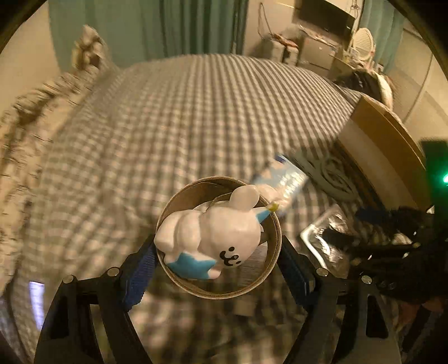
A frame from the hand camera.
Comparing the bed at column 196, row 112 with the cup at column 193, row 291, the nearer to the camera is the cup.
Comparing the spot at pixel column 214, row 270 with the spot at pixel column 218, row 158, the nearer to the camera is the spot at pixel column 214, row 270.
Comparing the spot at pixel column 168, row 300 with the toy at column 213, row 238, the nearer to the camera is the toy at column 213, row 238.
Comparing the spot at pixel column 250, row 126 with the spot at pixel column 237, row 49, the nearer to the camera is the spot at pixel column 250, row 126.
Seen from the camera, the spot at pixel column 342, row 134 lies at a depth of 7.7 inches.
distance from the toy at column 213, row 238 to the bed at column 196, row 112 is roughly 9.2 inches
